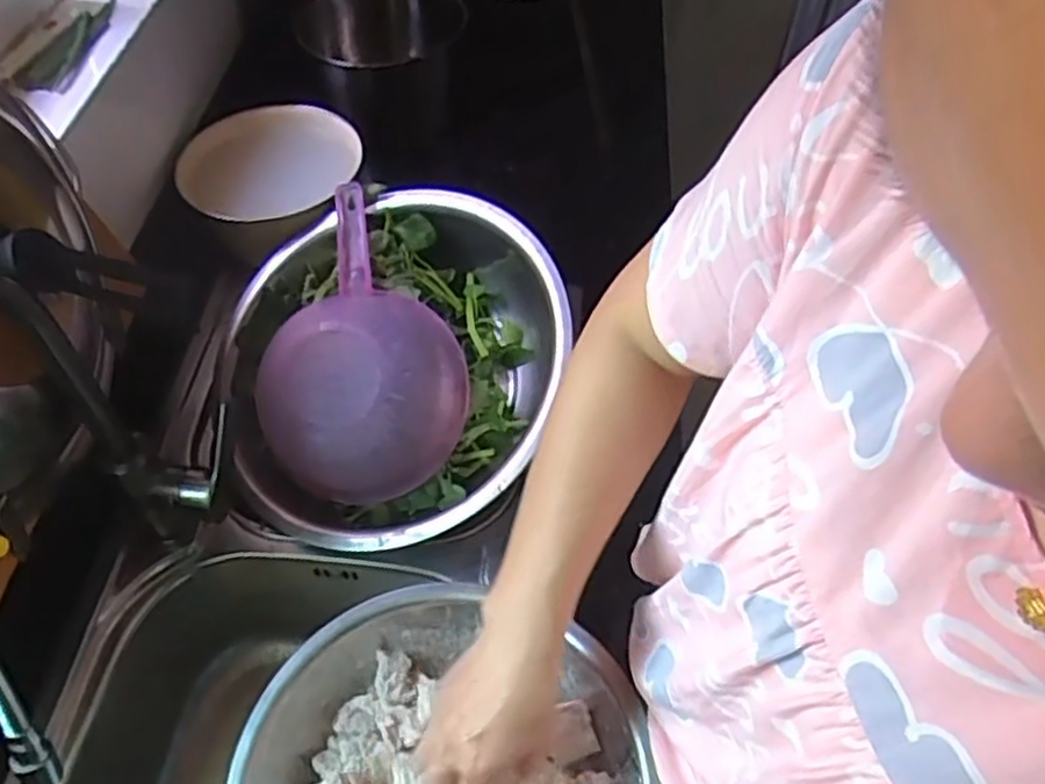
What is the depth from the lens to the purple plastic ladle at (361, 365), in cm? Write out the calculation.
Opposite edges: (357, 182), (357, 507)
Real span across the line of sight ≈ 32.3 cm
Apparent span = 507 - 182 = 325 px
Focal length ≈ 810 px
Depth = focal length * real span / apparent span = 810 * 32.3 / 325 = 80.5 cm
